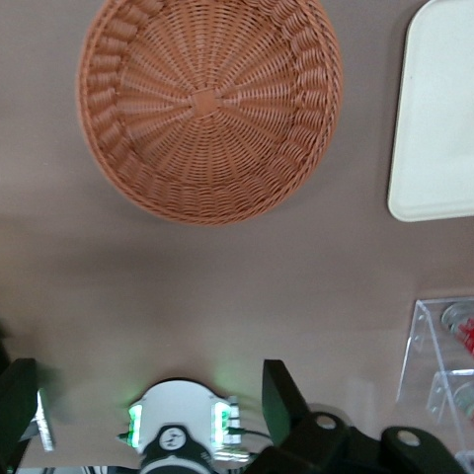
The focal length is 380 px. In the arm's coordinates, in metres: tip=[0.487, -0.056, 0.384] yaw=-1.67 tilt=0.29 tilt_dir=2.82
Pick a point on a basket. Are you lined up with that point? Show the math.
Basket: pixel (209, 105)
Where the gripper would land: (187, 158)
Error right in the image ≈ 0.026 m
Error up in the image ≈ 0.067 m
Image right, in the arm's axes = (cos(yaw), sin(yaw)) = (cos(-1.67), sin(-1.67)) = (-0.099, -0.995)
Image up, in the arm's axes = (-sin(yaw), cos(yaw)) = (0.995, -0.099)
Move = error right · image right + error up · image up = 0.026 · (-0.099, -0.995) + 0.067 · (0.995, -0.099) = (0.064, -0.033) m
Target = tip + move = (0.487, -0.056) + (0.064, -0.033) = (0.551, -0.089) m
Length of the move = √(0.064² + (-0.033)²) = 0.072 m
Lined up (within 0.02 m)? 0.072 ≥ 0.02, so no
